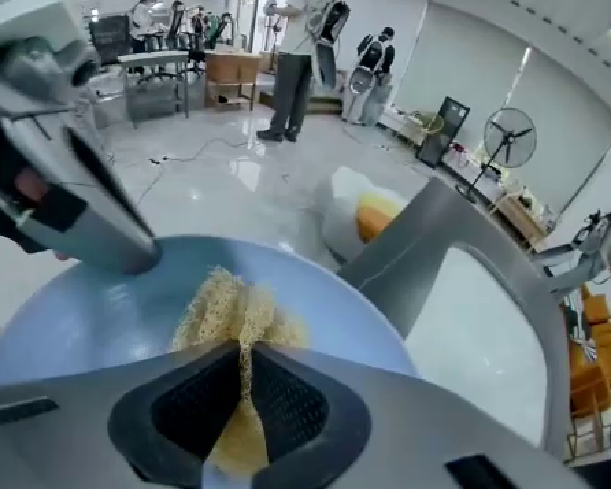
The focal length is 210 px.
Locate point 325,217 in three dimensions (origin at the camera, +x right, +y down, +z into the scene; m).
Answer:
(0.104, -0.140, 1.074)

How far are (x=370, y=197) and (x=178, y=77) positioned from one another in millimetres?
2704

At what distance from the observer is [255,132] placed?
201.2 cm

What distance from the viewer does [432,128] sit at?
2.718 metres

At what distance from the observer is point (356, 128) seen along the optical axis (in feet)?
10.167

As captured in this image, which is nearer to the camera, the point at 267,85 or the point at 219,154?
the point at 219,154

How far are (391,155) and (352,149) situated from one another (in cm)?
69.3

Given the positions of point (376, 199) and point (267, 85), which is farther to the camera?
point (267, 85)

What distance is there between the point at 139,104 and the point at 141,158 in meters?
1.158

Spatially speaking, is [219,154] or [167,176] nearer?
[167,176]

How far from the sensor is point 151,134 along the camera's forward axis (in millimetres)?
1503

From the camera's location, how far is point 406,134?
3.327 meters

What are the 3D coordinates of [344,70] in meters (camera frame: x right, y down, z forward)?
(0.887, -3.173, 3.214)

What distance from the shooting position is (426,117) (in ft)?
10.069

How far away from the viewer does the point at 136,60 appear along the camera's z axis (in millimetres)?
1091

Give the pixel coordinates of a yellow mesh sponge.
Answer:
[232, 311]

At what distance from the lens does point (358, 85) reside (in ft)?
9.084

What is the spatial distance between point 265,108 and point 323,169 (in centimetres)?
161.3
